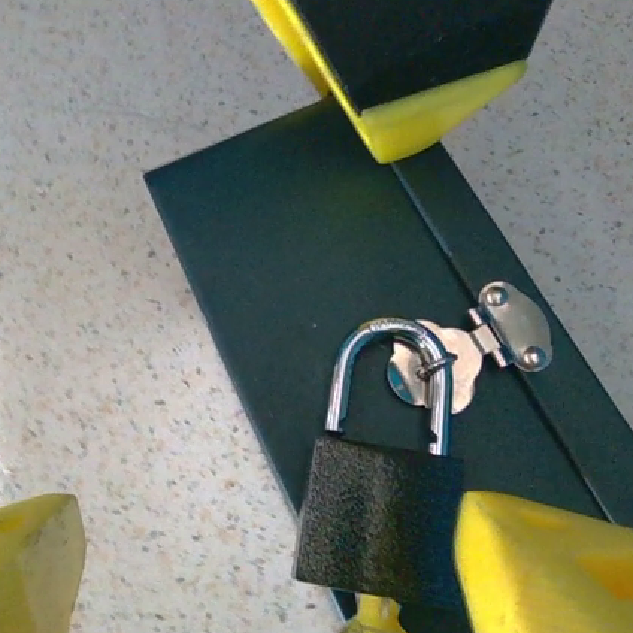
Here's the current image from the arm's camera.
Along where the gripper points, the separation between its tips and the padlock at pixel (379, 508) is 0.018 metres.
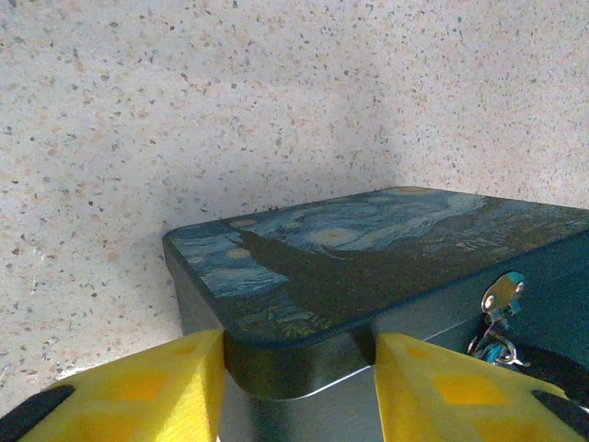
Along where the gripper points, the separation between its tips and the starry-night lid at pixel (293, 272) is 0.031 metres.
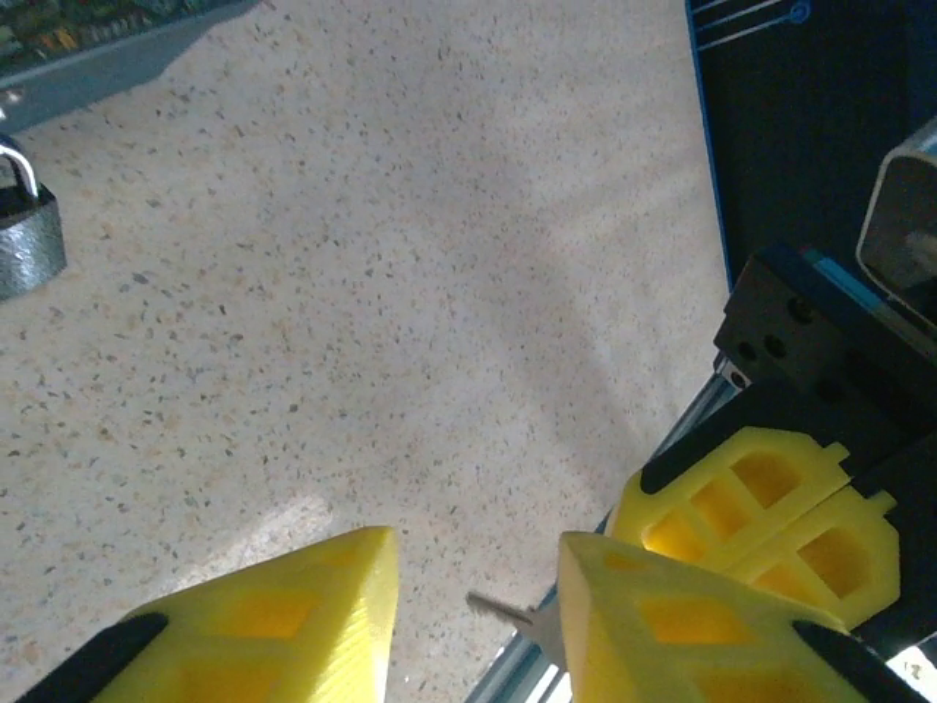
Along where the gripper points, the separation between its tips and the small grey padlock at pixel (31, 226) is 0.074 metres.
